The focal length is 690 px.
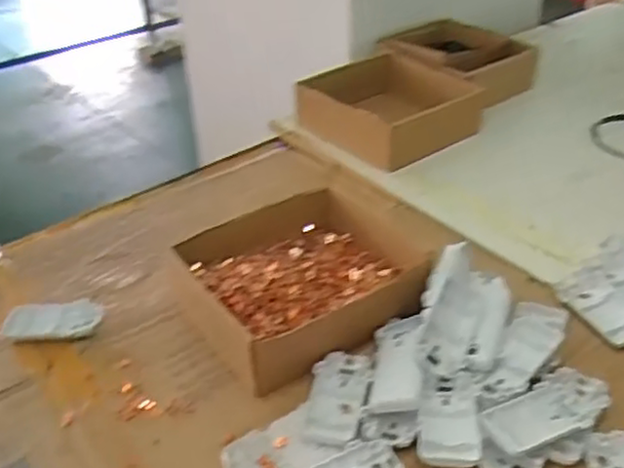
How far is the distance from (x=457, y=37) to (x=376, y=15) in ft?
0.474

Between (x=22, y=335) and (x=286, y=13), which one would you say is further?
(x=286, y=13)

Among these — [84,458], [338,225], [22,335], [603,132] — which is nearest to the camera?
[84,458]

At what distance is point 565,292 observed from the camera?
69.3 centimetres

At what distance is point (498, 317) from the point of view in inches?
25.12

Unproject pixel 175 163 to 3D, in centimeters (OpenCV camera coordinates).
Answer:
(-46.5, -24.0, 232.5)

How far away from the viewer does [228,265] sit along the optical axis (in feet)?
2.300

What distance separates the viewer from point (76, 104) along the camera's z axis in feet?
8.319

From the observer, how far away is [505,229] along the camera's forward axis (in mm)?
814

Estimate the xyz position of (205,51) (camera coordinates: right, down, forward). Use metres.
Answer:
(-0.215, -0.367, 1.377)

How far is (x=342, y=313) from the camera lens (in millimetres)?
626

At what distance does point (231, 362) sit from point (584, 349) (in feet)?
1.069

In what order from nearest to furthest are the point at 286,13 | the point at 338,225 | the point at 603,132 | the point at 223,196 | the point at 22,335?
the point at 22,335, the point at 338,225, the point at 223,196, the point at 603,132, the point at 286,13

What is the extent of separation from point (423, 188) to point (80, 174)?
1636 millimetres

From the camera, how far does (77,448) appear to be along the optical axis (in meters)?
0.568

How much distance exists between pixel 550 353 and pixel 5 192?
1994 millimetres

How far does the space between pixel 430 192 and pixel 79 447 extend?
0.524 m

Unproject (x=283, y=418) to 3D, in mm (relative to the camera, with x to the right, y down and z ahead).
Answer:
(-25, 157, 585)

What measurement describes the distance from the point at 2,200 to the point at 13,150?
18.3cm

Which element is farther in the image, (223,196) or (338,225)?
(223,196)

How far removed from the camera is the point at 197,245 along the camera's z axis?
2.303 ft

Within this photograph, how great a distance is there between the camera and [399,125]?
84.8 centimetres
